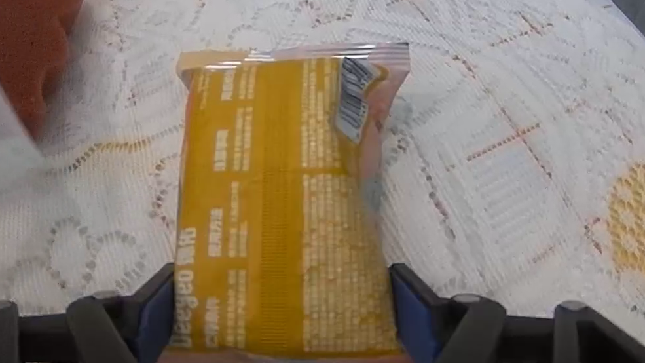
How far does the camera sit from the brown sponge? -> 206 mm
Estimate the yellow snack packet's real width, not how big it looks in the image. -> 48 mm
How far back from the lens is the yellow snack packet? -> 122 mm
